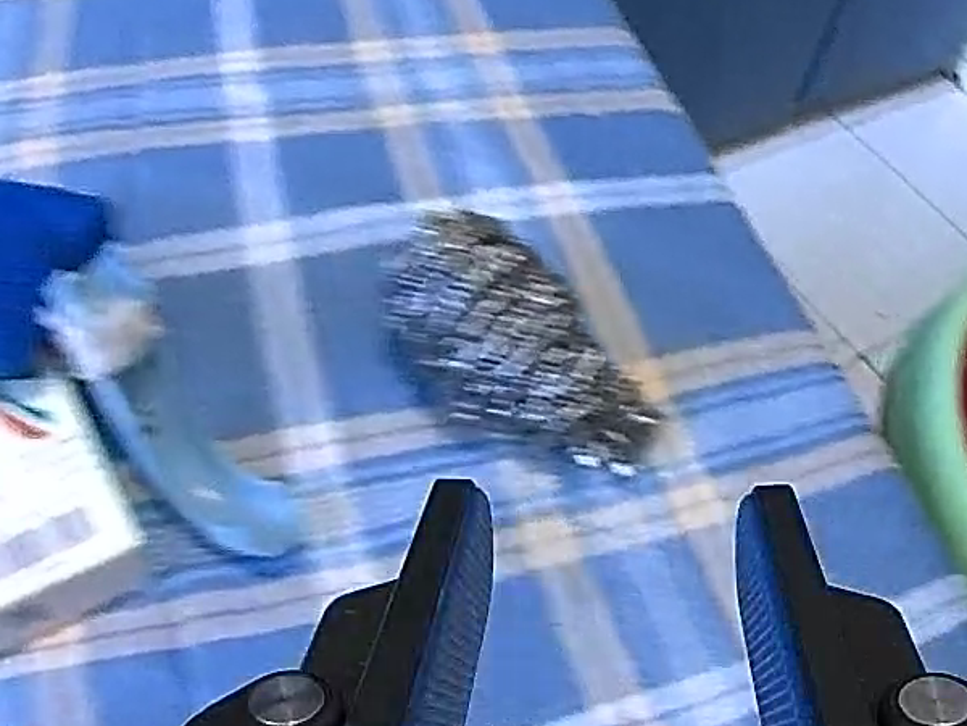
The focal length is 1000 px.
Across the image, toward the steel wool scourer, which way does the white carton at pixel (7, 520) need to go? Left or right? Right
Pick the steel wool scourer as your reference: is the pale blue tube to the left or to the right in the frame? Left
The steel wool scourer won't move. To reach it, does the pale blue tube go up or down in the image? Up
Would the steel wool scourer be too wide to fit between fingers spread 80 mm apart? No
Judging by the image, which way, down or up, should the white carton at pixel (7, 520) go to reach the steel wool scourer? Up
